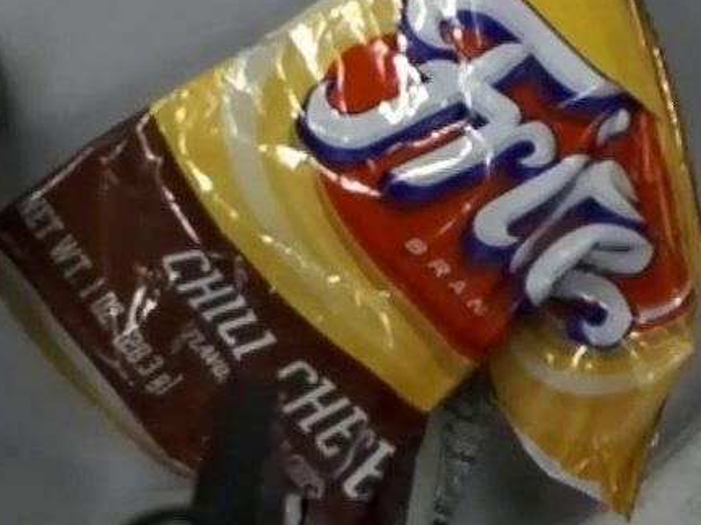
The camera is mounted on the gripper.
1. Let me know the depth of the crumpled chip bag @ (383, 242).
about 21.1 cm
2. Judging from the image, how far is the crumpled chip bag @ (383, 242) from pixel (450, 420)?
about 4.6 cm
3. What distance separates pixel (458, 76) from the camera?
about 21.0 cm
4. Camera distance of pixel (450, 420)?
about 23.6 cm
